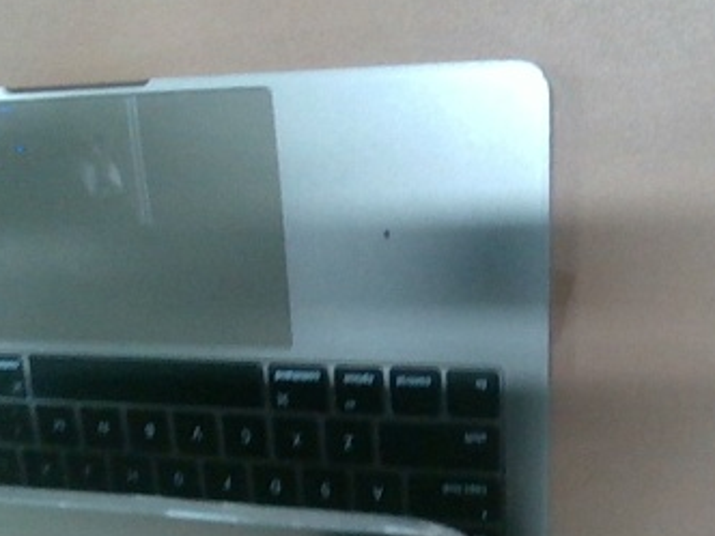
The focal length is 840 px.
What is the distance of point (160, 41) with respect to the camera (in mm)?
280

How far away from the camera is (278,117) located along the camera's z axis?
0.868 ft

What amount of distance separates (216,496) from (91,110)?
13.8 centimetres

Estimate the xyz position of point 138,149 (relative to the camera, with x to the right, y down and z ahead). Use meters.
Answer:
(-0.070, -0.038, 0.280)

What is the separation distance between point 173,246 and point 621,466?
0.538ft

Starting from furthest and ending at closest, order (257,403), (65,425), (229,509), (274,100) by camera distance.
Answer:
(65,425), (257,403), (274,100), (229,509)

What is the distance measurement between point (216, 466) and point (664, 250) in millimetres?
168

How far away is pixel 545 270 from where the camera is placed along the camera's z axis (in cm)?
24.9

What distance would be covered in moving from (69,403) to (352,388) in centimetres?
10.9

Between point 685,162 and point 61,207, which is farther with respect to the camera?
point 61,207

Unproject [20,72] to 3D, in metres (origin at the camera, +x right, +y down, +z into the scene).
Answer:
(-0.113, -0.065, 0.296)

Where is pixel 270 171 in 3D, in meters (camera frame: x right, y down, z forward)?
(-0.027, -0.030, 0.268)

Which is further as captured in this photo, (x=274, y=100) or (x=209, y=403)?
(x=209, y=403)

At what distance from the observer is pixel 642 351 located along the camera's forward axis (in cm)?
25.4

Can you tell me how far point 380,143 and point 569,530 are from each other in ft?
0.465

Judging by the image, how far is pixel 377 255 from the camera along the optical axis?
0.862ft

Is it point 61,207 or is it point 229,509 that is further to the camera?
point 61,207

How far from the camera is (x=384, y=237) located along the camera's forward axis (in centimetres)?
26.1

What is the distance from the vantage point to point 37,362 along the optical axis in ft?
1.006

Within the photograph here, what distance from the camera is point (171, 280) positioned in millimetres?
285

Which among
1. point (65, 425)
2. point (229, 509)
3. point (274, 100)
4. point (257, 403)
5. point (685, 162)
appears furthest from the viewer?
point (65, 425)

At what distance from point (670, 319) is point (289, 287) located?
0.395ft

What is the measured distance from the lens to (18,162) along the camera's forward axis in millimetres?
293
